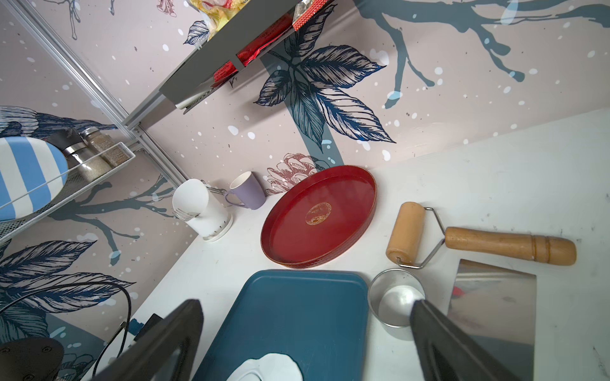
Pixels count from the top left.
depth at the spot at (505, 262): 265 mm.
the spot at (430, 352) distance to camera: 81 mm.
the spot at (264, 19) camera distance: 298 mm.
